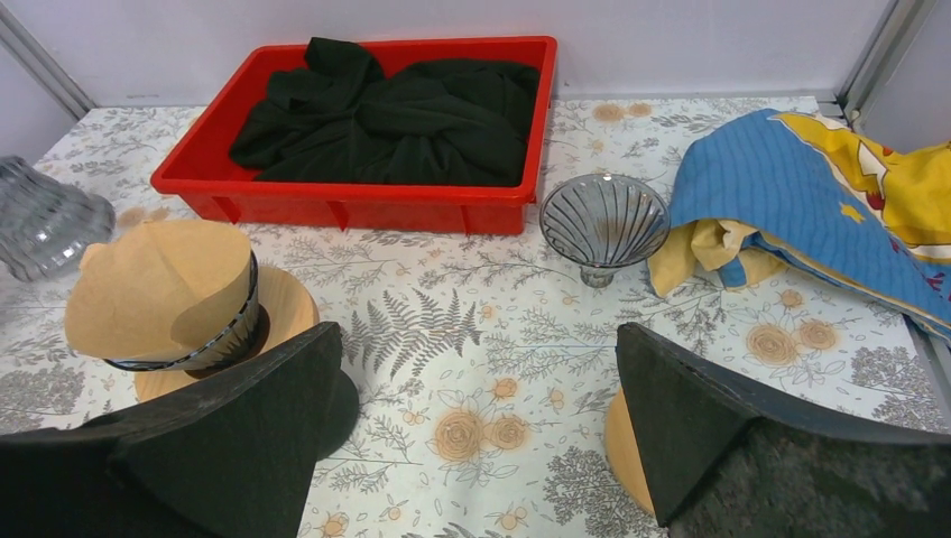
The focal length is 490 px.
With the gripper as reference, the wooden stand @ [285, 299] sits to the left.
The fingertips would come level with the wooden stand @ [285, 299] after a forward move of 0.116 meters.
